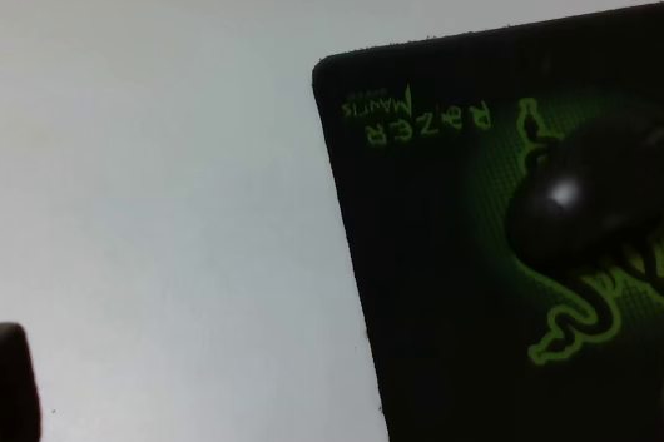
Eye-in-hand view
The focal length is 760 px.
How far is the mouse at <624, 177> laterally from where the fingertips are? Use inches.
I need to move sideways to line up with the mouse at <624, 177>, and the move is 5.6 inches right.

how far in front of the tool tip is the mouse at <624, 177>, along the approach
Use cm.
Counting only the direction the gripper points, the mouse at <624, 177> is ahead of the jaw tips by 23.1 centimetres.

